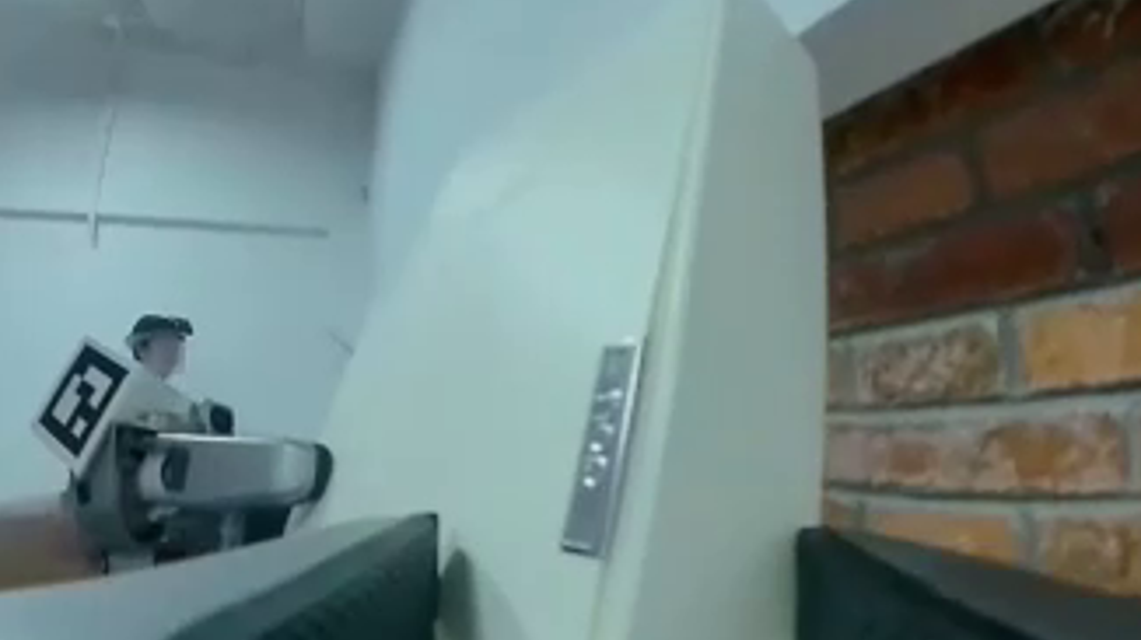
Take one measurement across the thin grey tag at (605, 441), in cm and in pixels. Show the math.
Physical size ≈ 3.7 cm
Opposite edges: (583, 552), (625, 343)
Size in the image = sqrt((625 - 583)^2 + (552 - 343)^2) = 213 px
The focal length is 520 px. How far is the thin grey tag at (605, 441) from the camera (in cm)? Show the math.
Distance = focal length * physical size / size in the image = 520 * 3.7 / 213 = 9.0 cm
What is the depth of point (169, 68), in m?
2.318
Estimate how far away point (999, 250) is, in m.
0.278
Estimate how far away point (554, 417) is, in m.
0.099
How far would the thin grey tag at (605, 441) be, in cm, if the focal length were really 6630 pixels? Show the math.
Distance = focal length * physical size / size in the image = 6630 * 3.7 / 213 = 115.2 cm
